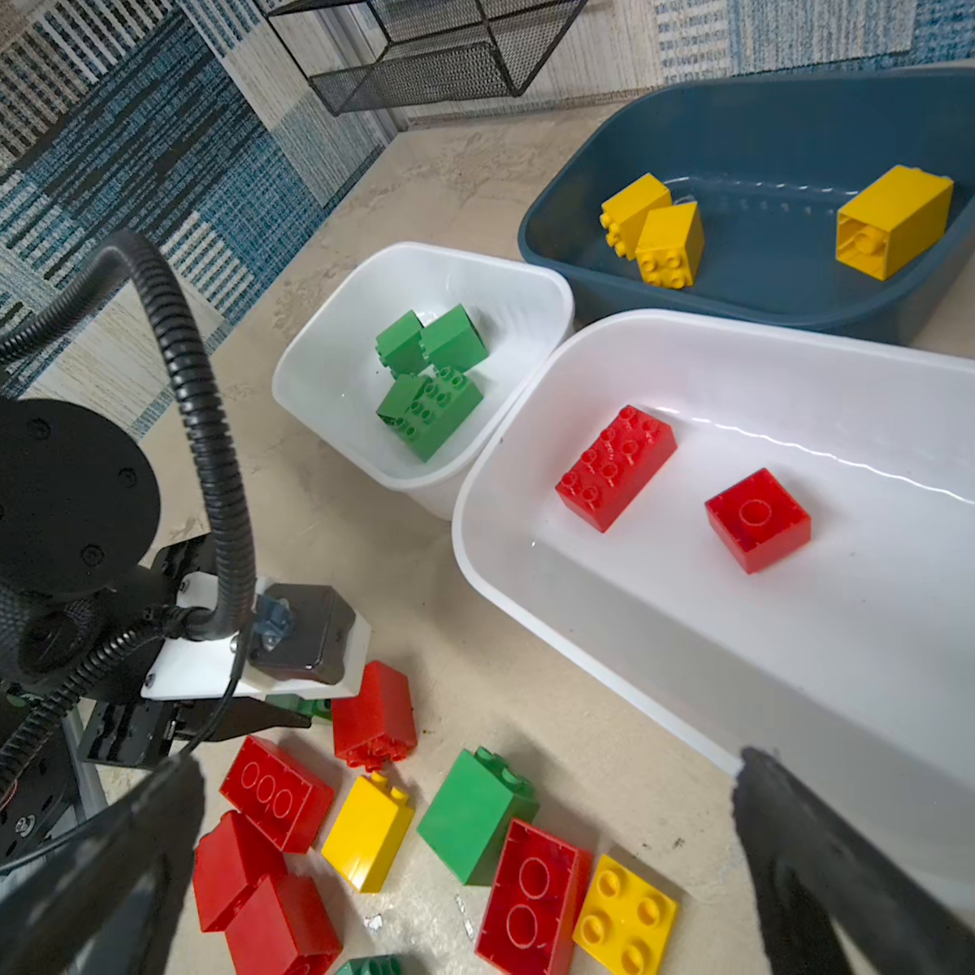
<question>To give the yellow lego at 893,221 more sideways clearance from the long green brick at 487,797, which way should the yellow lego at 893,221 be slid in the image, right or left?</question>
<answer>Right</answer>
<question>In a horizontally flipped copy of this photo, which side of the long green brick at 487,797 would the yellow lego at 893,221 be on: right or left?</question>
<answer>Left</answer>
